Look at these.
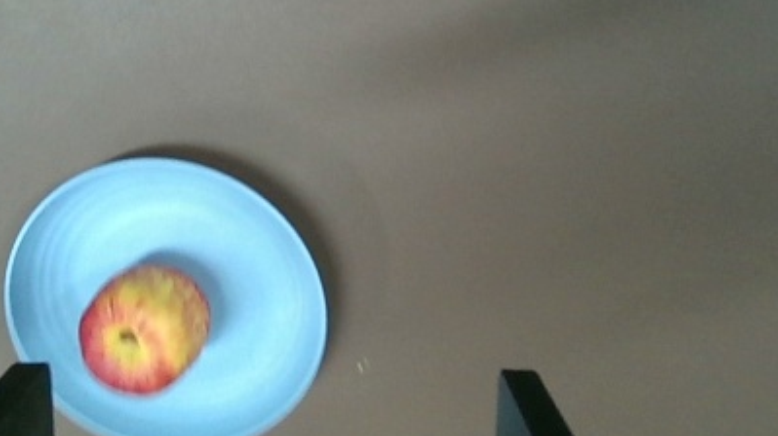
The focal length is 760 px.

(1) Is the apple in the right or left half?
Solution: left
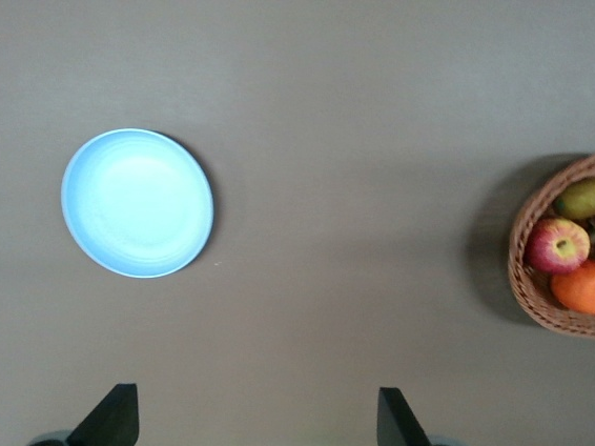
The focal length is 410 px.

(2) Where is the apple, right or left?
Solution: right
